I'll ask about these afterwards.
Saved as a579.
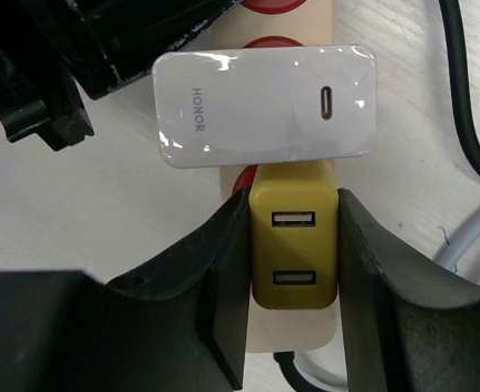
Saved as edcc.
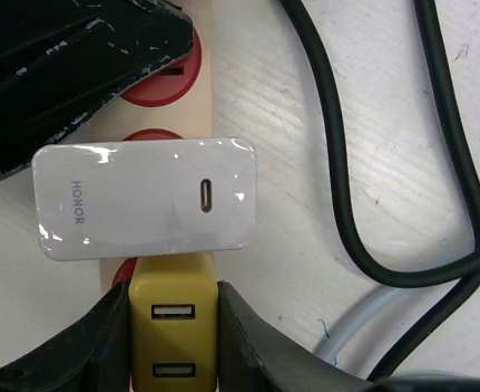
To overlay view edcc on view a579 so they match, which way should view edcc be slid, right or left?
Right.
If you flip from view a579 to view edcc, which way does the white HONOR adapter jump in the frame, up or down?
Down.
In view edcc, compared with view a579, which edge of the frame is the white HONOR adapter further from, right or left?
Right.
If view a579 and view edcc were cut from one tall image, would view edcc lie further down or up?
Up.
